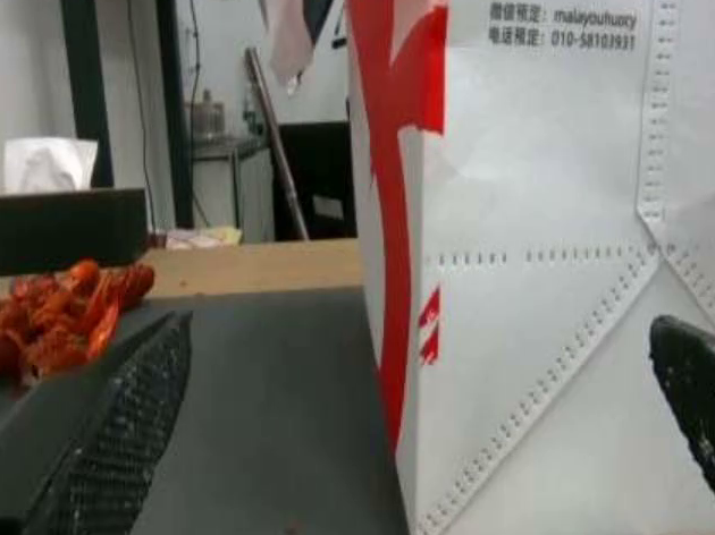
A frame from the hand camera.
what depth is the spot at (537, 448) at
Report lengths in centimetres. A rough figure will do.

~21 centimetres.

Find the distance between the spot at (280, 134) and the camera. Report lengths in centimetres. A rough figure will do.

~284 centimetres.

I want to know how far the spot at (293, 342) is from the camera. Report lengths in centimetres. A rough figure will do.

~45 centimetres.

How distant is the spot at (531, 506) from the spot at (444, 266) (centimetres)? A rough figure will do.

~8 centimetres.

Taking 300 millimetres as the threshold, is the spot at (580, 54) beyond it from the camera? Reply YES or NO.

NO.

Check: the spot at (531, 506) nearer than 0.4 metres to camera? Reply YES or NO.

YES.

